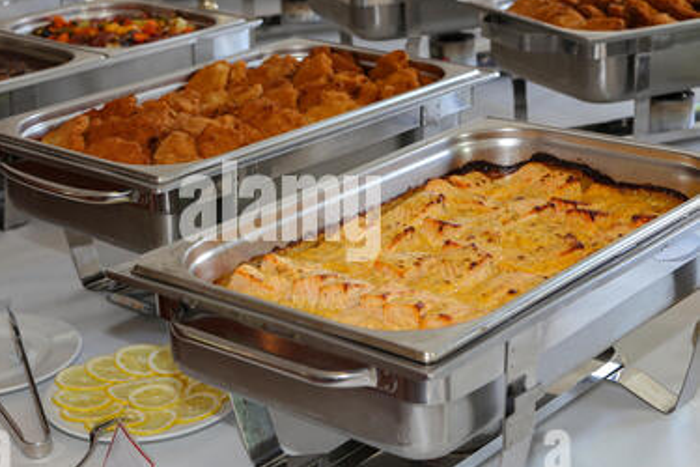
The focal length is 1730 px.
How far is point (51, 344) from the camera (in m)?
1.90
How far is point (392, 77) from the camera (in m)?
2.13
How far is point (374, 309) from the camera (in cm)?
152.2
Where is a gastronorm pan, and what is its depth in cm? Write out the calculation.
Pixel: (159, 185)
Opposite edges: (10, 189), (491, 77)
Size in pixels = √((491 − 10)² + (189 − 77)²) = 494 px
Physical size ≈ 55.4 cm
Distance = focal length × physical size ÷ size in pixels = 1730 × 55.4 ÷ 494 = 194.0 cm
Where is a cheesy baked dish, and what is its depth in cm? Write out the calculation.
Pixel: (456, 245)
Opposite edges: (217, 283), (684, 197)
Size in pixels = √((684 − 217)² + (283 − 197)²) = 475 px
Physical size ≈ 45.8 cm
Distance = focal length × physical size ÷ size in pixels = 1730 × 45.8 ÷ 475 = 166.8 cm
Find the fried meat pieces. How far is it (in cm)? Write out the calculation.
Pixel: (236, 107)
Opposite edges: (45, 141), (430, 77)
Size in pixels = √((430 − 45)² + (141 − 77)²) = 390 px
Physical size ≈ 46.7 cm
Distance = focal length × physical size ÷ size in pixels = 1730 × 46.7 ÷ 390 = 207.2 cm
